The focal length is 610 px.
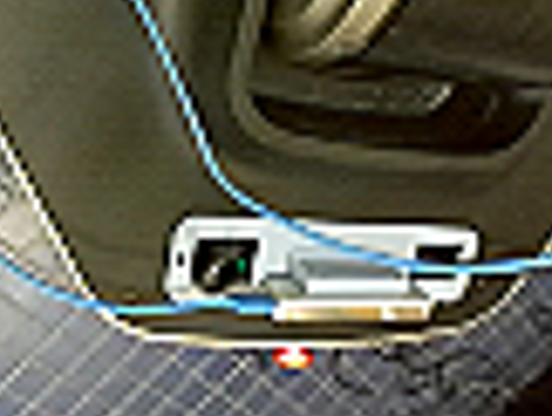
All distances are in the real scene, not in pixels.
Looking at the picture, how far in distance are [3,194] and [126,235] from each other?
37.2 centimetres

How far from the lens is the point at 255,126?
12.24 inches

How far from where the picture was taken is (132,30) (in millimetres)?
289

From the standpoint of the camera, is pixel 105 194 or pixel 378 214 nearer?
pixel 105 194

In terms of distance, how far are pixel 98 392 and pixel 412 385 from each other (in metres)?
0.557

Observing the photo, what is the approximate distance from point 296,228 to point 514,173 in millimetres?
199

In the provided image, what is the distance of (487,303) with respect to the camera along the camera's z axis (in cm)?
47.0

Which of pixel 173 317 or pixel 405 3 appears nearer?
pixel 405 3

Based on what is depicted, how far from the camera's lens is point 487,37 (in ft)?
0.928

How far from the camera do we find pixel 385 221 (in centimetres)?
40.0

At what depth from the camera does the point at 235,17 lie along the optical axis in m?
0.293

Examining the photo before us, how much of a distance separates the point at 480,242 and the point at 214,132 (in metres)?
0.223

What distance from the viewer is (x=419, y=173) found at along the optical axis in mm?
398

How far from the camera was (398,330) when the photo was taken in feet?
1.418

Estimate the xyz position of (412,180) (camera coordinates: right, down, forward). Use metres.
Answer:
(0.084, -0.017, 0.398)

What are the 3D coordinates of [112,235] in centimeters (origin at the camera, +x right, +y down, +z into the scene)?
(-8.8, 1.5, 32.0)

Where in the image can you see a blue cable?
[173, 71]
